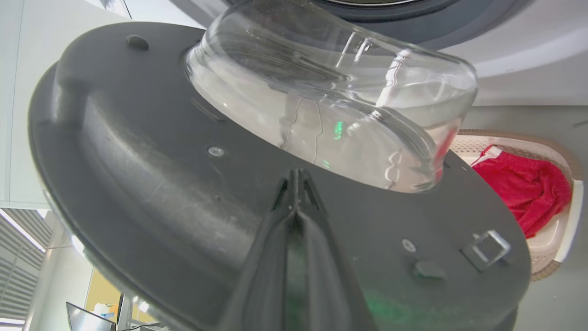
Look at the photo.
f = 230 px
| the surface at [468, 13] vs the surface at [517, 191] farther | The surface at [517, 191] |
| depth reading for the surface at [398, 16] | 343 millimetres |
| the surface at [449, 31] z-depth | 275 millimetres |
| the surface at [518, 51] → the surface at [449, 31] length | 89 millimetres |
